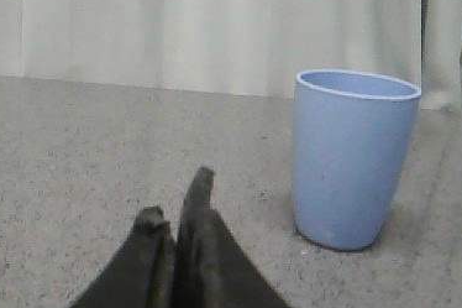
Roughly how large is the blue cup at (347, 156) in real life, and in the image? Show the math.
True size ≈ 12.3 cm
Endpoints: (335, 247), (360, 72)
Apparent size = √((360 − 335)² + (247 − 72)²) = 177 px
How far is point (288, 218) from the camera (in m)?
0.441
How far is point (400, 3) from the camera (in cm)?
75.8
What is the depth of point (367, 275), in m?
0.370
